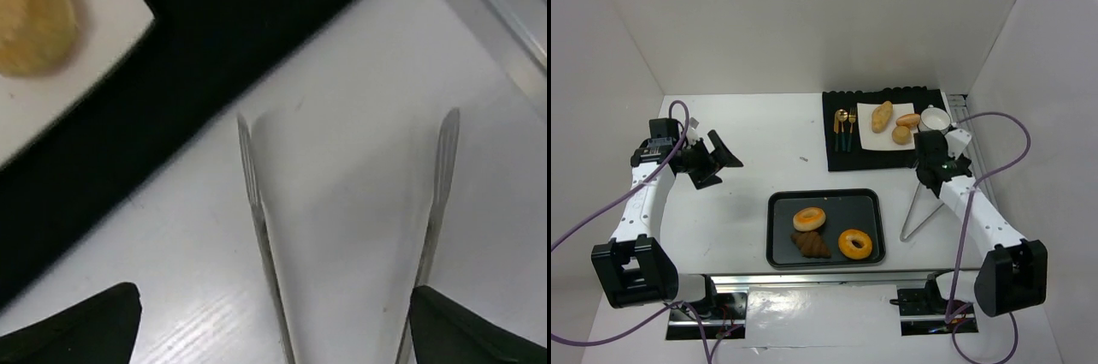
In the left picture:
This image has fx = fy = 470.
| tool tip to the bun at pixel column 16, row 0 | 231mm |
